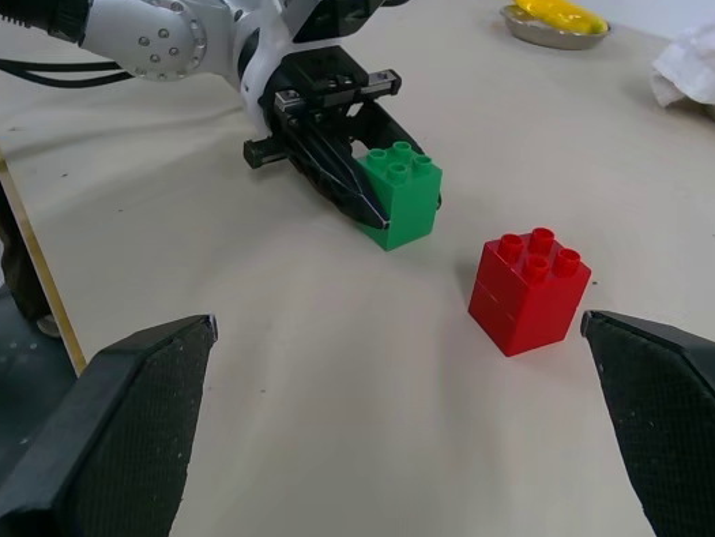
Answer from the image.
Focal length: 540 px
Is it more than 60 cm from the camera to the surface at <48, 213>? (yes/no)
no
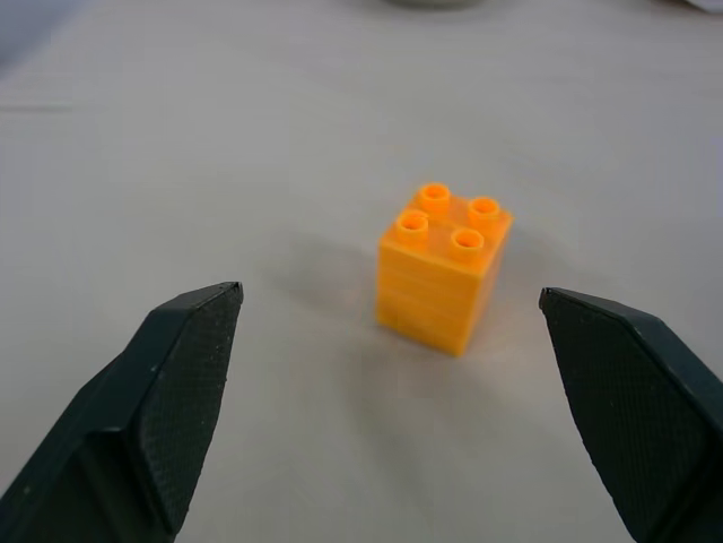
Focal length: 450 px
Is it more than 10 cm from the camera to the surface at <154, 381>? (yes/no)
no
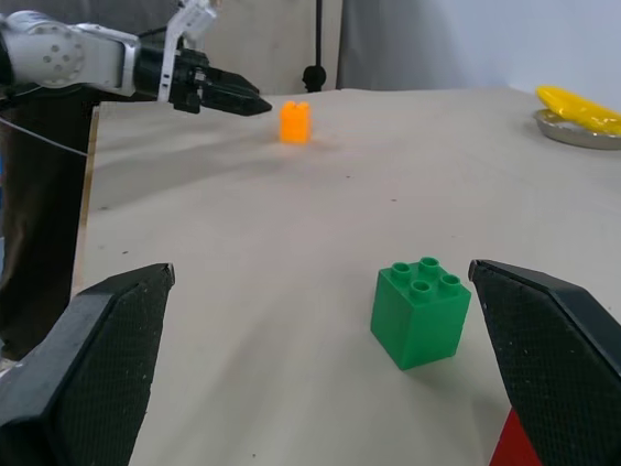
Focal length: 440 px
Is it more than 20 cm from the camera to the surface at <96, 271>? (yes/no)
yes
